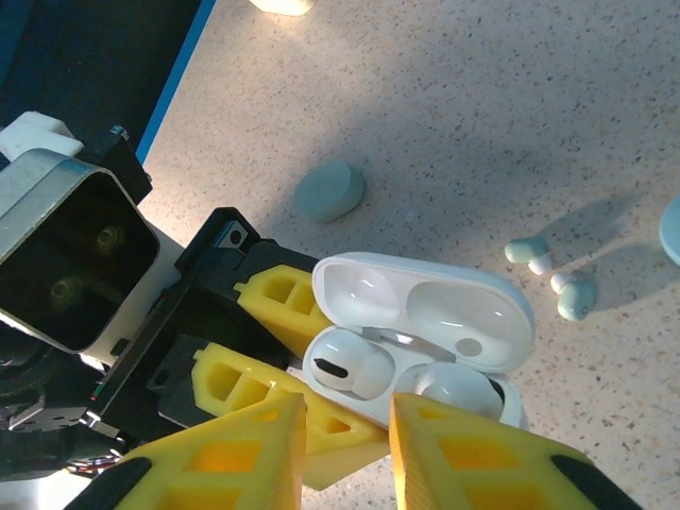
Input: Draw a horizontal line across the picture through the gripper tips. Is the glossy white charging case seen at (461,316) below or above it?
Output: above
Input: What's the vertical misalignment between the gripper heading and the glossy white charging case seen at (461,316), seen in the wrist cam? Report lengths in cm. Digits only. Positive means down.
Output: -2.0
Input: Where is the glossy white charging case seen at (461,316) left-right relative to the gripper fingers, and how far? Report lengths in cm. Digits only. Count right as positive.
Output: 2.5
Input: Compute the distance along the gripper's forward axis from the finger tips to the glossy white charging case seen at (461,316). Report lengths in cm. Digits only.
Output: 0.9
